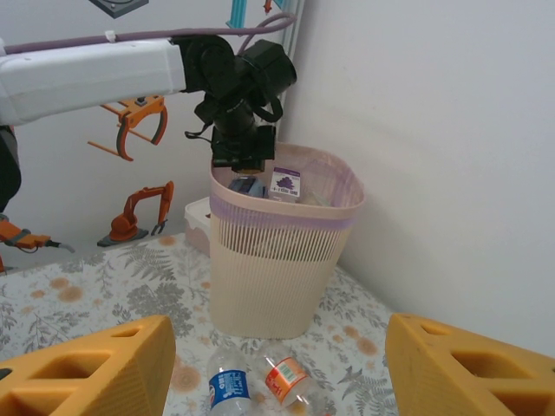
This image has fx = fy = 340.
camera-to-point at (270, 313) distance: 586 millimetres.
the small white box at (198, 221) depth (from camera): 785 millimetres.
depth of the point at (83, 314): 604 millimetres.
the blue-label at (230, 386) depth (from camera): 478 millimetres.
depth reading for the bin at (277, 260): 520 millimetres.
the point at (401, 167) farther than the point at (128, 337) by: 658 millimetres.
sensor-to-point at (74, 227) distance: 766 millimetres.
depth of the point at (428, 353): 70 millimetres.
